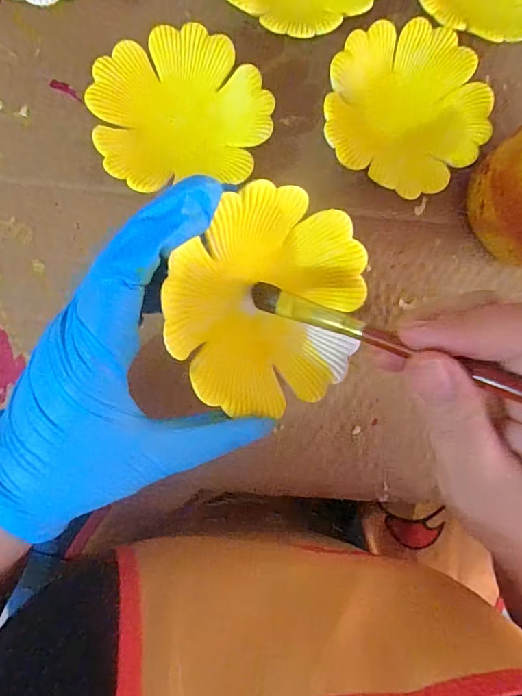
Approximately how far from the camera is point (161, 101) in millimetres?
270

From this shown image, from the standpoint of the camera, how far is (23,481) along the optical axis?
0.556 feet

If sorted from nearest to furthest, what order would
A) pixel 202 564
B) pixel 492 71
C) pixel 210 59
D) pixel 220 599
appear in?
pixel 220 599 < pixel 202 564 < pixel 210 59 < pixel 492 71

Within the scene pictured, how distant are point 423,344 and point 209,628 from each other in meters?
0.134

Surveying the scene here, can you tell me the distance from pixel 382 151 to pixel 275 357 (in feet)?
0.496

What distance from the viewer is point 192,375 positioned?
185 mm

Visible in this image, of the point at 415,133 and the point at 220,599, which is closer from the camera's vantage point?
the point at 220,599

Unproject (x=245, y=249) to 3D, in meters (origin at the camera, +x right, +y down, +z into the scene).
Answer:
(-0.007, -0.044, 0.199)

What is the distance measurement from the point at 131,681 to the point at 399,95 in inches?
12.79

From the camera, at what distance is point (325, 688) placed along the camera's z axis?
0.491 ft

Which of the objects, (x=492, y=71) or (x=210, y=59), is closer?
(x=210, y=59)

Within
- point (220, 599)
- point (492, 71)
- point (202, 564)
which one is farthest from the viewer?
point (492, 71)

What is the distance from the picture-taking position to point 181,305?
0.175m

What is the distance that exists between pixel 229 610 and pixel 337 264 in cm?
15.7

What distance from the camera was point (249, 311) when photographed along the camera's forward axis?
210 millimetres

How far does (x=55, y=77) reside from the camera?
278 millimetres

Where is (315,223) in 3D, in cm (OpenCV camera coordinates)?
(2.5, -5.6, 20.1)

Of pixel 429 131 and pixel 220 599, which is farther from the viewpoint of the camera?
pixel 429 131

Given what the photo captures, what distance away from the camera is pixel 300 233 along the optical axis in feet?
0.665

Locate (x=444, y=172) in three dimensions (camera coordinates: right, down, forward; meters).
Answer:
(0.111, -0.105, 0.269)

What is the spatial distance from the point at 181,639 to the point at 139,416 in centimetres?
8.4

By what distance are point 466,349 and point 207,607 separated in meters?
0.141

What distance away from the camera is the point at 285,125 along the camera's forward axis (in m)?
0.285
